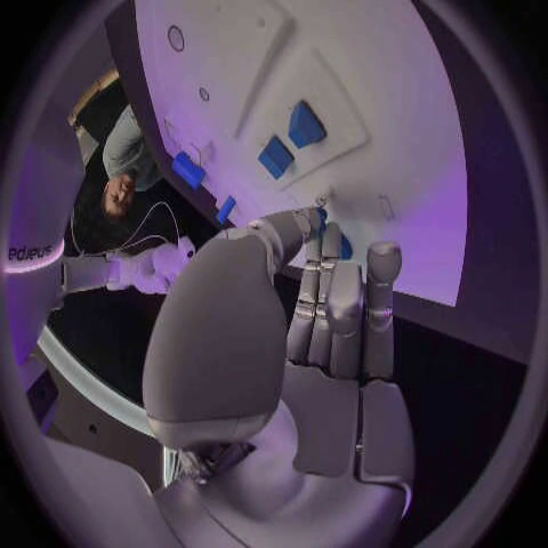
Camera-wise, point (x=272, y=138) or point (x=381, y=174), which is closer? point (x=381, y=174)
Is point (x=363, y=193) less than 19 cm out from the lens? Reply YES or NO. YES
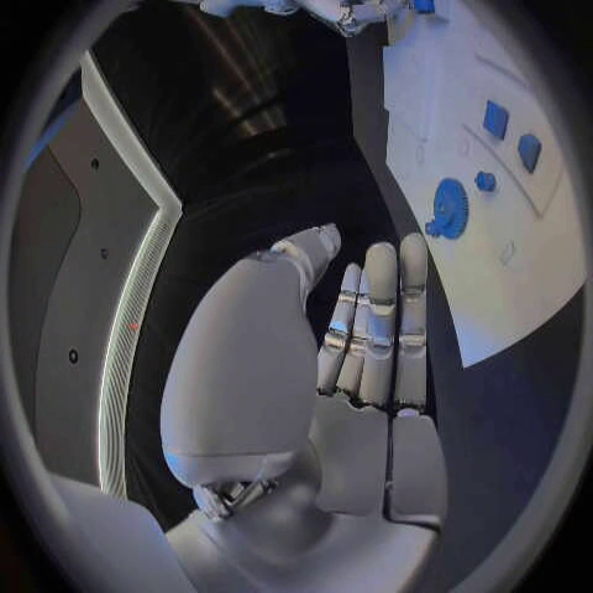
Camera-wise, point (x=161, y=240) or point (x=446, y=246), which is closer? point (x=446, y=246)
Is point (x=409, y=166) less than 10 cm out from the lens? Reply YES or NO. NO
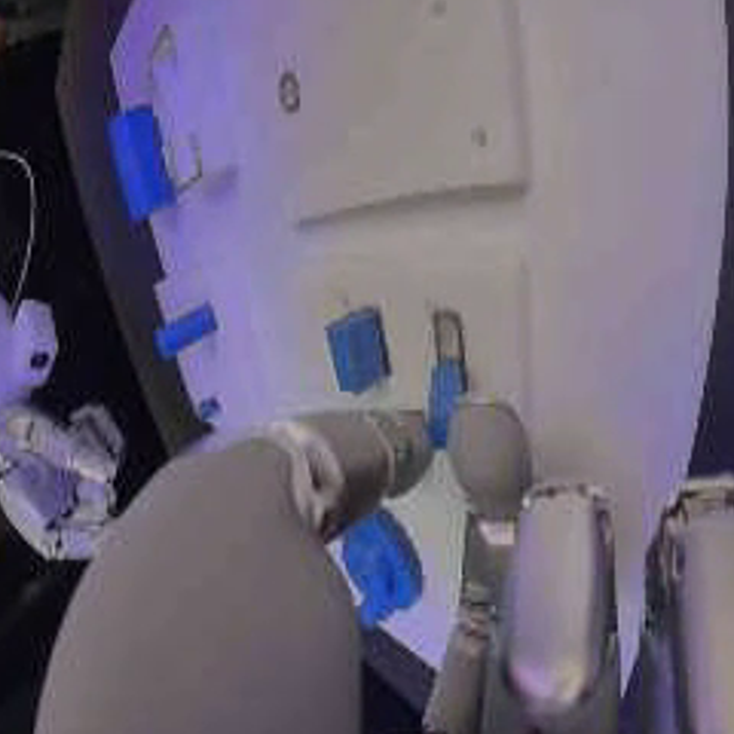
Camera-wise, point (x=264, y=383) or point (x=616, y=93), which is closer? point (x=616, y=93)
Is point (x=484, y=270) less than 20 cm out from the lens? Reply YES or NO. YES
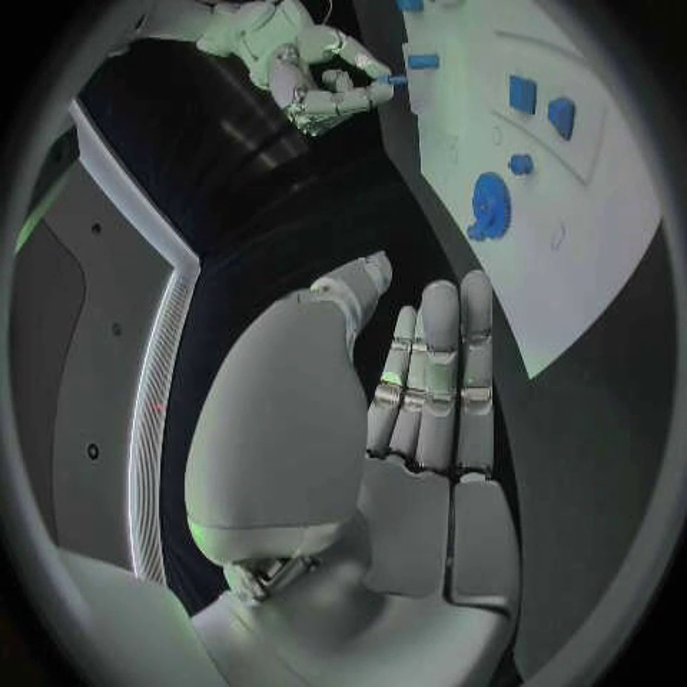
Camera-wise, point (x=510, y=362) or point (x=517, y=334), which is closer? point (x=517, y=334)
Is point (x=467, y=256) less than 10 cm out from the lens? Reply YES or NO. NO
